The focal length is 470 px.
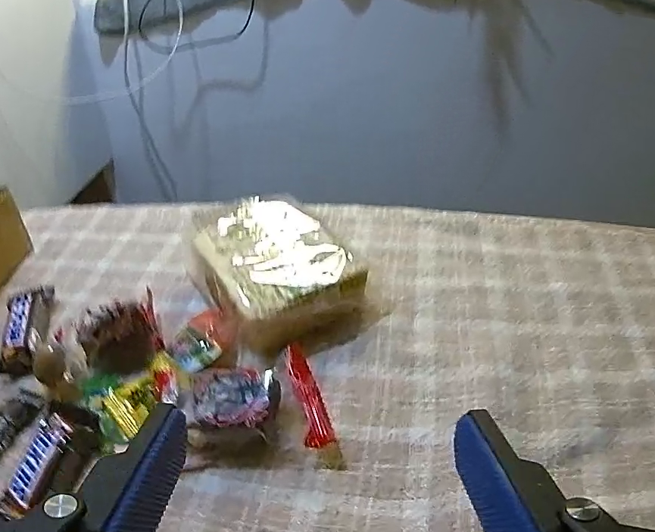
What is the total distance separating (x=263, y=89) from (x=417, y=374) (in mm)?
608

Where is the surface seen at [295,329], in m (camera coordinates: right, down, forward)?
(-0.018, 0.035, 0.258)

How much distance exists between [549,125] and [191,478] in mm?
717

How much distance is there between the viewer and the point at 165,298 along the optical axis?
30.2 centimetres

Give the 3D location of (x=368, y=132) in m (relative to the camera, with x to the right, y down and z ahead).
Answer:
(0.067, -0.217, 0.738)

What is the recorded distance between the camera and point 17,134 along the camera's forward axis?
57.2cm

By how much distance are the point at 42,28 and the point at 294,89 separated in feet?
1.431

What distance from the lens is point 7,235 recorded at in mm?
329

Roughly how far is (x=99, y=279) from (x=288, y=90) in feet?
1.640

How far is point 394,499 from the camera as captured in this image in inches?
7.27

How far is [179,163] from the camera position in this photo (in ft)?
2.709

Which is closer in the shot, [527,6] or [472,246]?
[472,246]

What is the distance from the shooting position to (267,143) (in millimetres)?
775

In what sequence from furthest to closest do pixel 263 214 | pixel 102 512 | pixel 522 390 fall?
1. pixel 263 214
2. pixel 522 390
3. pixel 102 512

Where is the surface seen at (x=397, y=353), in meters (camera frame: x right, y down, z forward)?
(0.039, 0.048, 0.254)

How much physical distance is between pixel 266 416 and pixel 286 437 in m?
0.023

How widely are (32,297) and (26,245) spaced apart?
0.103 metres

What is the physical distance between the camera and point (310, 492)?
19.1 cm

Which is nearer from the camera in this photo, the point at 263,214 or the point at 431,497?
the point at 431,497

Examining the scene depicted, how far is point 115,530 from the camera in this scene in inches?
2.54

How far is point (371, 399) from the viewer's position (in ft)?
0.757

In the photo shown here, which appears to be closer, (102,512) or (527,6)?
(102,512)

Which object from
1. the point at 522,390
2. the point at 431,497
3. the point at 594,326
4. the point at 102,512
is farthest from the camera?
the point at 594,326
